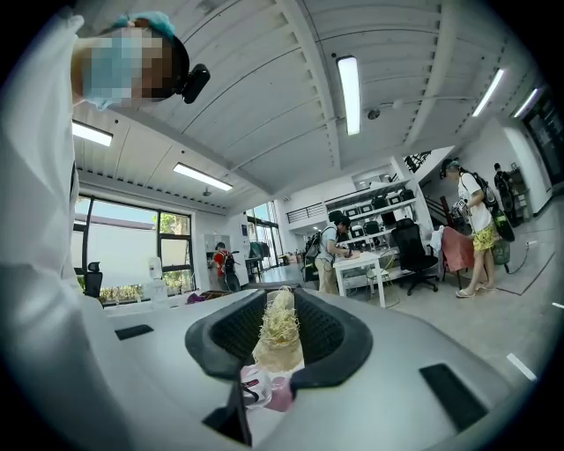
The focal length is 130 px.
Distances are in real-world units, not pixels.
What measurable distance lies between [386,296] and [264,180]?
3475mm

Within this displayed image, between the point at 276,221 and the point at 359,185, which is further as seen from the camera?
the point at 359,185

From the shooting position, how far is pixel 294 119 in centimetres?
170.4

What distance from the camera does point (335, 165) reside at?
2.90 meters

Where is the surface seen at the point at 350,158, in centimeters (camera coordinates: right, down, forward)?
(167.6, -159.1, 283.5)

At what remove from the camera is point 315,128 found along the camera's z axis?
191.0 cm

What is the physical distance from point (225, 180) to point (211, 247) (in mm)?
1745

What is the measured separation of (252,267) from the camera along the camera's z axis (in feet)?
15.23

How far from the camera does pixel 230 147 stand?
200.9 centimetres

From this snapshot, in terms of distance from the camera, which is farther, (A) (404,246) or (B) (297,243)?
(B) (297,243)

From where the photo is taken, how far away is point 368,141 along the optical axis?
7.429 feet

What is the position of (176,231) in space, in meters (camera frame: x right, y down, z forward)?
(-2.936, 0.197, 3.157)

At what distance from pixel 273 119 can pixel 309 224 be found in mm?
4275

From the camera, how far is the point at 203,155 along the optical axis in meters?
1.80

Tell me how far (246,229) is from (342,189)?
5127mm

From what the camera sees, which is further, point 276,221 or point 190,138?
point 276,221

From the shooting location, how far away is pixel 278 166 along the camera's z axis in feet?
9.19

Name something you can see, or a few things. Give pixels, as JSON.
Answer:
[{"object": "scrubbing brush", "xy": [278, 330]}]
